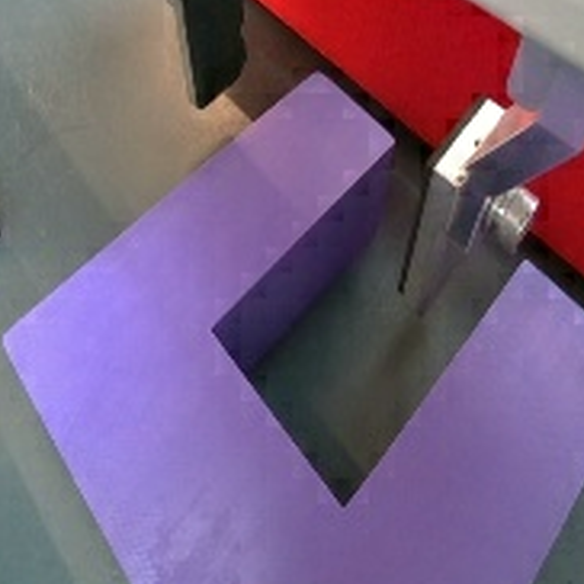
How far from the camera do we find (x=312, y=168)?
13.0 centimetres

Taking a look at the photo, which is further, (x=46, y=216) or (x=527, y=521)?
(x=46, y=216)

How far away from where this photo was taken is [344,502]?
0.410ft

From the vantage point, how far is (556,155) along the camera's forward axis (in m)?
0.094

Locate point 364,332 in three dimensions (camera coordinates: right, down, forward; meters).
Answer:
(0.021, 0.009, 0.145)

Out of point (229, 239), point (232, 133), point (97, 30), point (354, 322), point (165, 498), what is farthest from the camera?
point (97, 30)

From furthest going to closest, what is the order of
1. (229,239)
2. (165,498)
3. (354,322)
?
(354,322)
(229,239)
(165,498)

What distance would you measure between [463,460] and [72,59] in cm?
17.6

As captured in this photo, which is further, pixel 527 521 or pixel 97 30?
pixel 97 30

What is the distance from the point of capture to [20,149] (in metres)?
0.170

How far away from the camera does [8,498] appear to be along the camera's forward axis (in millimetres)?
122

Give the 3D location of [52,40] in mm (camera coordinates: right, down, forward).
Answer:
(-96, -76, 195)

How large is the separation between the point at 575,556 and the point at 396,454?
0.057 m

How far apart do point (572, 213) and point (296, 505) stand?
10.4cm

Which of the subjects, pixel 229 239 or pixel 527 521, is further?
pixel 229 239

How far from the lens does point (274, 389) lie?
0.137m

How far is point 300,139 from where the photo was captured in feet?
0.440

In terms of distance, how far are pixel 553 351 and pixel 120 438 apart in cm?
9.2

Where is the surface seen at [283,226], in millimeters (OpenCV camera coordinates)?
(-2, -12, 122)

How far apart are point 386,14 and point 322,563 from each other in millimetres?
127

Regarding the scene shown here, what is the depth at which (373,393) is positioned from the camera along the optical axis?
0.137 m

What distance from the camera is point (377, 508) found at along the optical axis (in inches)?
3.74

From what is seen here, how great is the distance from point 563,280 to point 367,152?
0.233 feet
